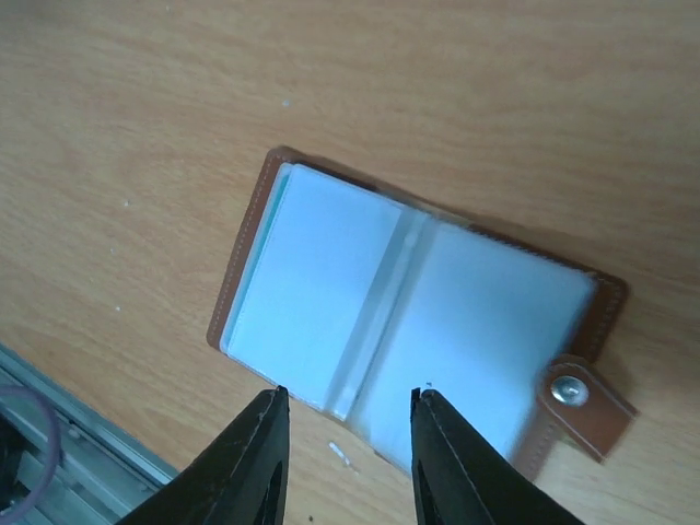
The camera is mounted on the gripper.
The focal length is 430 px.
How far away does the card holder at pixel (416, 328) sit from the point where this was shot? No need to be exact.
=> 164 millimetres
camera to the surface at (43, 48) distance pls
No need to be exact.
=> 278 millimetres
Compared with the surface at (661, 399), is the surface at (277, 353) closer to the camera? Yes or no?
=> no
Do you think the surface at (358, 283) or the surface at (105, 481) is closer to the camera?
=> the surface at (358, 283)
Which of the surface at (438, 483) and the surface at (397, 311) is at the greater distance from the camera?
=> the surface at (397, 311)
